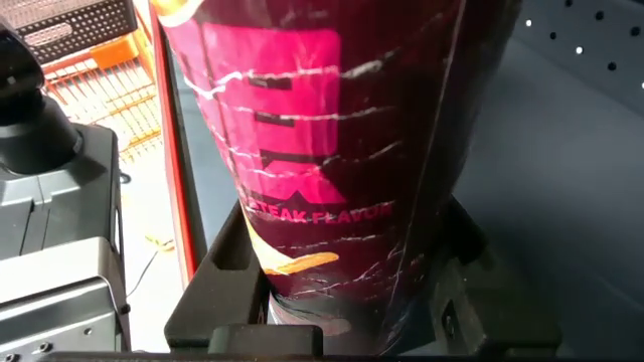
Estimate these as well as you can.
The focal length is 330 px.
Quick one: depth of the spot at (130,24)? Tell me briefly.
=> The spot at (130,24) appears at a camera distance of 62.3 cm.
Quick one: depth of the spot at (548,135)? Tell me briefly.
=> The spot at (548,135) appears at a camera distance of 22.6 cm.
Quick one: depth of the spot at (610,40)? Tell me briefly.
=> The spot at (610,40) appears at a camera distance of 22.5 cm.
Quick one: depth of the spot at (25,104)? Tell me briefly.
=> The spot at (25,104) appears at a camera distance of 35.5 cm.
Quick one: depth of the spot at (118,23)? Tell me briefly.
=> The spot at (118,23) appears at a camera distance of 61.3 cm.
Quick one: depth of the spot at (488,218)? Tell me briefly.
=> The spot at (488,218) appears at a camera distance of 19.1 cm.
